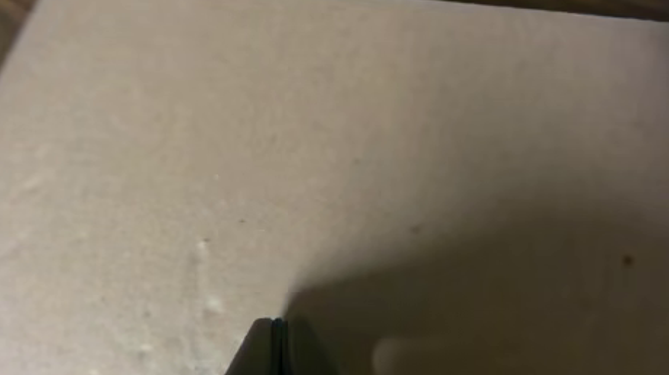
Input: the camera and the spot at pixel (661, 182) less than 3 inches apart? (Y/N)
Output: N
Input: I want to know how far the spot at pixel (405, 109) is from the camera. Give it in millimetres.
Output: Its depth is about 119 millimetres.
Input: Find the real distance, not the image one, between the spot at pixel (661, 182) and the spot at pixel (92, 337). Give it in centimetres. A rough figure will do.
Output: Estimated: 13 centimetres.
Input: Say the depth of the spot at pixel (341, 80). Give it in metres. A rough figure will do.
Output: Its depth is about 0.12 metres.
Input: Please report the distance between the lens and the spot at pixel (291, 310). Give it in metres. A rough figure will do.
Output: Approximately 0.11 metres.
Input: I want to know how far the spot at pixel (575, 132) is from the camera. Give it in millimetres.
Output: Somewhere near 113 millimetres.
